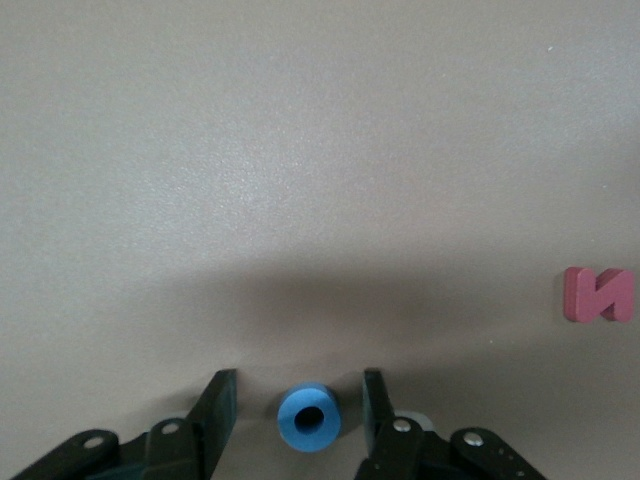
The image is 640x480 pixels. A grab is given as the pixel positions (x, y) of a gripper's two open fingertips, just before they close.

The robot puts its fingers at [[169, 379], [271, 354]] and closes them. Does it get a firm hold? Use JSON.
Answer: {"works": false, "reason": "misses"}

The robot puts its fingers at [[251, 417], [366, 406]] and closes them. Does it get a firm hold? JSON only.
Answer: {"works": true}

